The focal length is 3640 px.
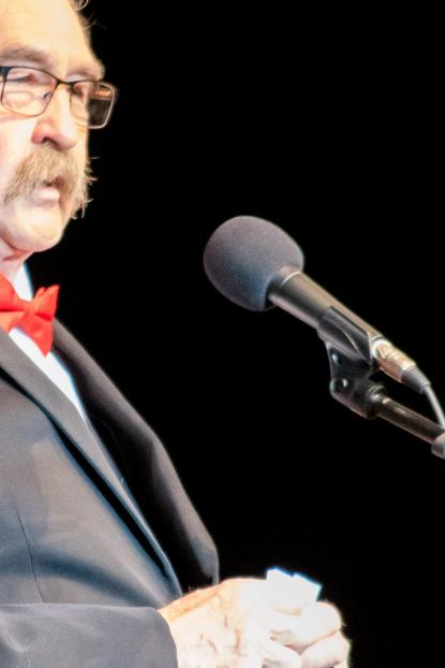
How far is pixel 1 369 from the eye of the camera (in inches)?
123

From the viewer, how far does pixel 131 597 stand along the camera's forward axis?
3.05m

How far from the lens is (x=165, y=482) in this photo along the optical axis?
3546 millimetres

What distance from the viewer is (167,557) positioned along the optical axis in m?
3.43

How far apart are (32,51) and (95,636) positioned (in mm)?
887

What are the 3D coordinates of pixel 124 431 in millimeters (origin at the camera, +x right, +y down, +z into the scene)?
(-96, 95, 3578)

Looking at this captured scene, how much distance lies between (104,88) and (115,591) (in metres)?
0.86

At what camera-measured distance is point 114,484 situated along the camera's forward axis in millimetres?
3146

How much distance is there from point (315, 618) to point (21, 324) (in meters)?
0.60

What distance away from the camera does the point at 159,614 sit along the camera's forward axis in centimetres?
285

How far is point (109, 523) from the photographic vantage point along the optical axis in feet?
10.2

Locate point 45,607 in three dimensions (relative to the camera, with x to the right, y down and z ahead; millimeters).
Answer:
(-135, 208, 2776)

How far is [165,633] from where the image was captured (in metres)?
2.82

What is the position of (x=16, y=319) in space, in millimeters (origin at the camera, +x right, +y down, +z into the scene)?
(-192, -14, 3397)

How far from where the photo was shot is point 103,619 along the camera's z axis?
2769 millimetres
